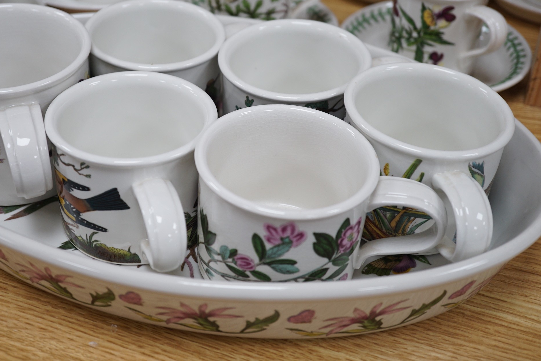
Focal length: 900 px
gripper aperture needed for the mug handle at (26, 149) (m)?
The span of the mug handle at (26, 149) from edge to edge is 0.020m.
So how long's the saucer at (484, 66) (m)?
The maximum extent of the saucer at (484, 66) is roughly 0.126m.
Estimate the camera's range to the saucer at (484, 66). Use m.
The saucer at (484, 66) lies at roughly 0.603m from the camera.
